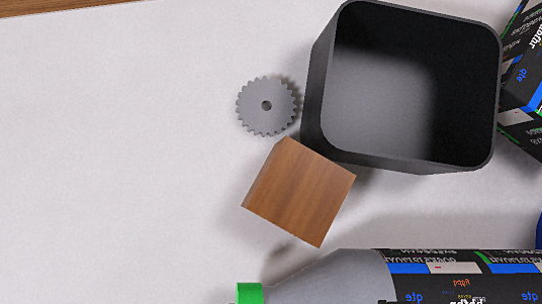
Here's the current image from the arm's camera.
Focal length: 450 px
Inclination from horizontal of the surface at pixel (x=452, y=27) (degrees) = 90
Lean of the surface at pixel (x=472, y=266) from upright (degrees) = 35
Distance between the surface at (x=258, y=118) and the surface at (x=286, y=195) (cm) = 6.1
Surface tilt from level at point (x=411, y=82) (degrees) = 0
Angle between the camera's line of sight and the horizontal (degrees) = 81
